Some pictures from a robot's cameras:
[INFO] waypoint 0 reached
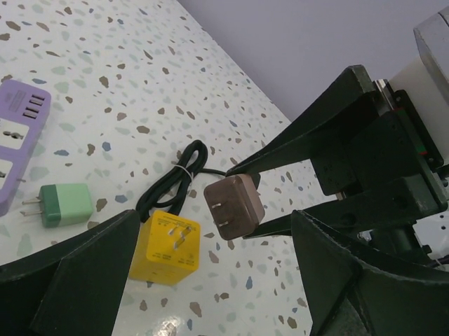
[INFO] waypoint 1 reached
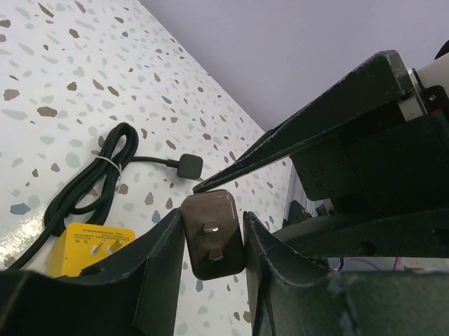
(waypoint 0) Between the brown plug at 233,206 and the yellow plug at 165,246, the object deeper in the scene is the yellow plug.
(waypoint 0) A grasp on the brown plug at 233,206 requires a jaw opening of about 0.04 meters.
